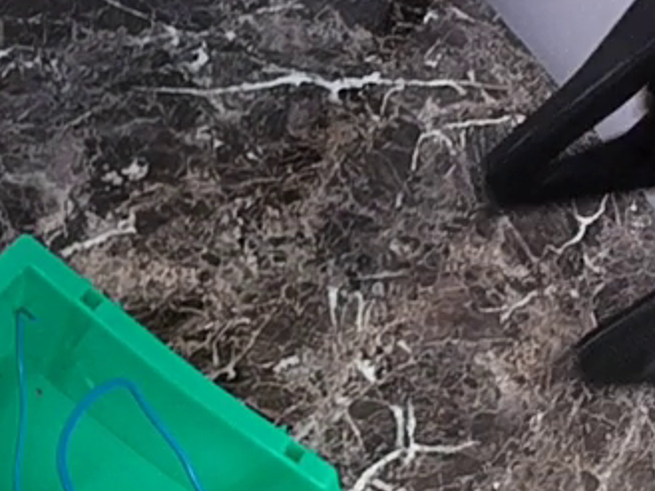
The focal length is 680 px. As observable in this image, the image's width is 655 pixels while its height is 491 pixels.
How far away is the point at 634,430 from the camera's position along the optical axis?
17.11 inches

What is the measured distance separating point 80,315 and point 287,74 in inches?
10.87

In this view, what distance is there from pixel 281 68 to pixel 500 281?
0.675 feet

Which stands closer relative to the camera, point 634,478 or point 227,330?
point 227,330

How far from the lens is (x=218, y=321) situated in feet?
1.10

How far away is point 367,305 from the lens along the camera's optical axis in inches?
15.11

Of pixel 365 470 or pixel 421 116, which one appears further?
pixel 421 116

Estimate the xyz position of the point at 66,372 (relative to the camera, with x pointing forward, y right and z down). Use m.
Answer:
(0.260, -0.105, 0.053)

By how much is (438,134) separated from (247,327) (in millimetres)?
234

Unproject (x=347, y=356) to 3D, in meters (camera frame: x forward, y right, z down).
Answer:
(0.359, 0.011, 0.059)

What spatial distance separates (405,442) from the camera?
349 mm

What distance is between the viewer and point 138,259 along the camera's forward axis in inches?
13.03

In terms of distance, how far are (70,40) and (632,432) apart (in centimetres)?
45.1

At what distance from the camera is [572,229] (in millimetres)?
515

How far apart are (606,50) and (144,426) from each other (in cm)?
21.2

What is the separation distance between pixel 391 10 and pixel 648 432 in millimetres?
394

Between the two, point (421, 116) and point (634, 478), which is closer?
point (634, 478)

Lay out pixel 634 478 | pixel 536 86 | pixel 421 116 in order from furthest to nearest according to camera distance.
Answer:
pixel 536 86 > pixel 421 116 > pixel 634 478

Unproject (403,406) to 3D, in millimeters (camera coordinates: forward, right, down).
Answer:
(360, 42, 86)

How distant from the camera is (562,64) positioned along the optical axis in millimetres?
708

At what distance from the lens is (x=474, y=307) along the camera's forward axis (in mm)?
422

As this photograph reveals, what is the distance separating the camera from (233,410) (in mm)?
230

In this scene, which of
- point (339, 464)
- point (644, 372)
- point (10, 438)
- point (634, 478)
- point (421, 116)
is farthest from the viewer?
point (421, 116)
